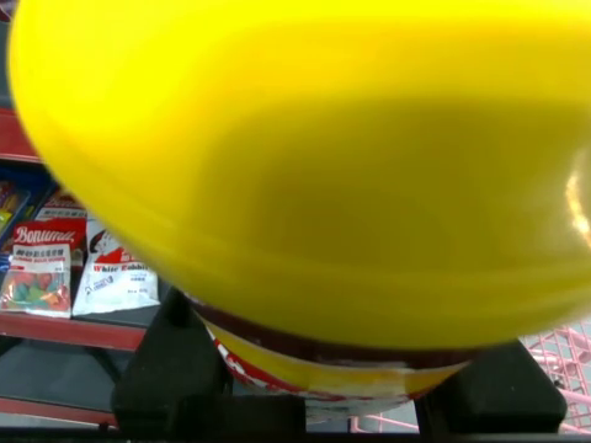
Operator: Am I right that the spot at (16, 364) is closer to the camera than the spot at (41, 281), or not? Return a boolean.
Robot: false
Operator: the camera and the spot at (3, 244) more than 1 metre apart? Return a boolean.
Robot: false
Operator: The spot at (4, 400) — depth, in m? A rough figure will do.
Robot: 0.94 metres
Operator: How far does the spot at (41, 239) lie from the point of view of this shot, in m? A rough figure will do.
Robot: 0.68 metres
